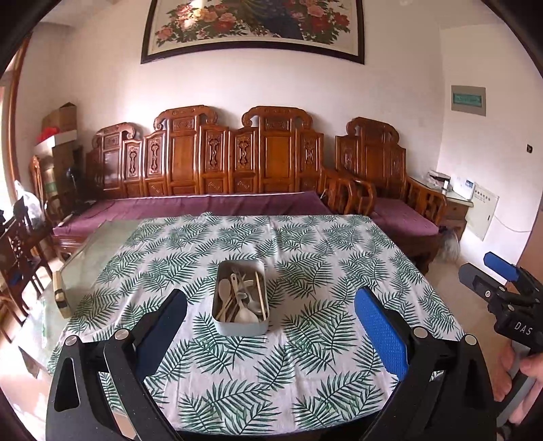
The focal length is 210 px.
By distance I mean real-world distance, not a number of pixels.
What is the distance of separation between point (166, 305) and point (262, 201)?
1.279 m

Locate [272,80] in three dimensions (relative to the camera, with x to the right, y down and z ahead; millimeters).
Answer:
(6, -1116, 1253)

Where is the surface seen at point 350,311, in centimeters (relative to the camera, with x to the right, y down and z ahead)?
(20.1, 20.4, 47.5)

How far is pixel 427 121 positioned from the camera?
1.399m

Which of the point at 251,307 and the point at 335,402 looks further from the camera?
the point at 251,307

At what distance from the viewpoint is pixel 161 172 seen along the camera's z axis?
1402mm

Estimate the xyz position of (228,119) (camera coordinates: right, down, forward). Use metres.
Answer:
(-0.314, -0.826, 1.374)

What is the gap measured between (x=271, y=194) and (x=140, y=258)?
1.024 m

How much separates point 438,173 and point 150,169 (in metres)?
2.590

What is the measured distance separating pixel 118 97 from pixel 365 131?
209.4 cm

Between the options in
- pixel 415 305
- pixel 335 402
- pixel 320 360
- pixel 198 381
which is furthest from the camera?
pixel 415 305

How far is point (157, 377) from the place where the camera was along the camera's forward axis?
0.291 metres

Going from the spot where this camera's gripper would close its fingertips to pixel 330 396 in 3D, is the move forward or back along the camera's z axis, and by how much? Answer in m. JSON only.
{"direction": "forward", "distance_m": 0.155}

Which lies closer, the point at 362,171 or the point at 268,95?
the point at 268,95

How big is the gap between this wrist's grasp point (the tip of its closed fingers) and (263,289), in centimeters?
42.0

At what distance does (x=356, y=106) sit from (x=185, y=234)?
5.136 feet

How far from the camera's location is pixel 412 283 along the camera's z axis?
0.552 metres

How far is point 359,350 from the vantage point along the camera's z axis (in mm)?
372

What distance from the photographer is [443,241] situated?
1324mm

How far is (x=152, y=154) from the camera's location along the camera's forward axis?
136.0 centimetres

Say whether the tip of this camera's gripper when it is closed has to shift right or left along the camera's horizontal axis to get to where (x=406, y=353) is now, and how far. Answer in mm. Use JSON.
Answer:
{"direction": "right", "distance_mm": 53}

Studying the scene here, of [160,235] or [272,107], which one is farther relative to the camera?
[272,107]

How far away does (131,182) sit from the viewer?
4.569 ft

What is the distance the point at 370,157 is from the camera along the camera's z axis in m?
1.489

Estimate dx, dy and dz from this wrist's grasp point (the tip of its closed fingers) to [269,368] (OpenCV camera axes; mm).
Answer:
(-2, 235, 214)

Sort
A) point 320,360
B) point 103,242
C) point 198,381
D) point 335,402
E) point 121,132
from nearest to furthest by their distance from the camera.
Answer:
1. point 335,402
2. point 198,381
3. point 320,360
4. point 103,242
5. point 121,132

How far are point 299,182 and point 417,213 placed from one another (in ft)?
3.107
